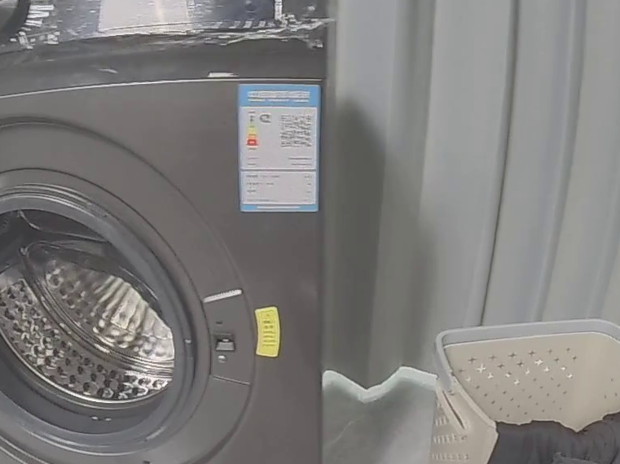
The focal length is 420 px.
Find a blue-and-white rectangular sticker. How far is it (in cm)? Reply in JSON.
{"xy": [281, 115], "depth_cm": 34.5}
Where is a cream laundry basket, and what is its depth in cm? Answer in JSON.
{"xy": [542, 371], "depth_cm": 73.9}
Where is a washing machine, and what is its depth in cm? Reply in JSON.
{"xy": [75, 280], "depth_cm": 66.1}
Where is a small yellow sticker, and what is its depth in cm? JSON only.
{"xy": [265, 315], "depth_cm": 40.4}
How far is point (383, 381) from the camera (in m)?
1.098
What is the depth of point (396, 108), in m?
0.853
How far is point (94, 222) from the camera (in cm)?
36.5
